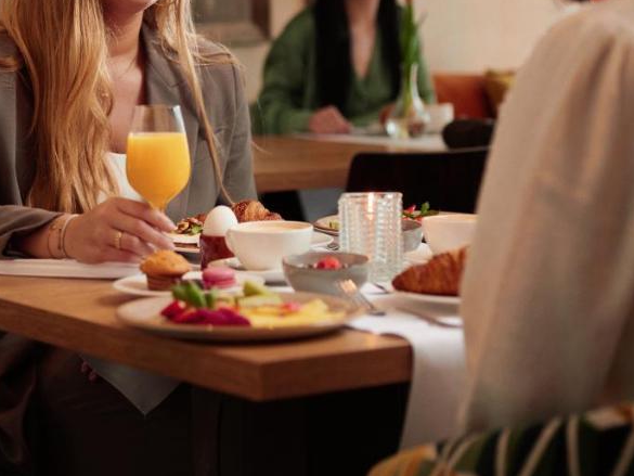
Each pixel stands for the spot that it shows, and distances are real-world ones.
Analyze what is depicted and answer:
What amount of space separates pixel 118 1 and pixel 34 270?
680 mm

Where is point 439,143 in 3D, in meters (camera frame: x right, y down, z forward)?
(0.34, -0.27, 4.66)

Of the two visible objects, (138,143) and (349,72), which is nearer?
(138,143)

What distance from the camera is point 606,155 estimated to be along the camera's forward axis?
1.33 metres

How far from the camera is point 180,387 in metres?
2.18

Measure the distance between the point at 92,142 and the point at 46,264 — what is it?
1.57 ft

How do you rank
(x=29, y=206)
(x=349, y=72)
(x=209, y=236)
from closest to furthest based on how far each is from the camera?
(x=209, y=236)
(x=29, y=206)
(x=349, y=72)

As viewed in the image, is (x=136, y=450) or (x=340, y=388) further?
(x=136, y=450)

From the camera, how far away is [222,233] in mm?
2093

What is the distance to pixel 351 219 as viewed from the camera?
204 centimetres

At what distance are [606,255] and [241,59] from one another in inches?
194

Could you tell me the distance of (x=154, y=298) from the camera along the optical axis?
1797mm

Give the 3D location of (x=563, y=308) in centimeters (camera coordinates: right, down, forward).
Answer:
(20, 6, 135)

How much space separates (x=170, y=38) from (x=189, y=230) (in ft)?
1.80

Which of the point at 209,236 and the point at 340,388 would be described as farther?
the point at 209,236

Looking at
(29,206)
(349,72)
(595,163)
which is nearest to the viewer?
(595,163)

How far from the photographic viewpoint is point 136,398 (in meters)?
2.05

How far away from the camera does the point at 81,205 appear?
8.15ft

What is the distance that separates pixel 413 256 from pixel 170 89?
2.38 feet

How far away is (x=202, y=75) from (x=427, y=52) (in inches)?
159

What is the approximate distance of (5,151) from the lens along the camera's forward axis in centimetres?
246

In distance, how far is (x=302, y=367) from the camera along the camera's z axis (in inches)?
58.9

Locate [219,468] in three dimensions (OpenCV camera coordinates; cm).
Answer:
(-12, 27, 195)
